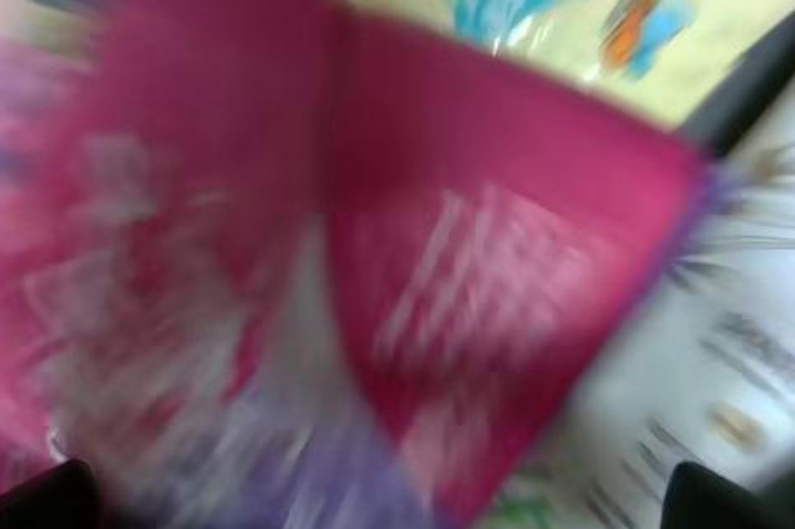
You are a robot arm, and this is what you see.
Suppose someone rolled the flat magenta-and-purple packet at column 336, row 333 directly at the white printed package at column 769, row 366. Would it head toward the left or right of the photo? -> right
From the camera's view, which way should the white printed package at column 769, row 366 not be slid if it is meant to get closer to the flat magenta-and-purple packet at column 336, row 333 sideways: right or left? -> right
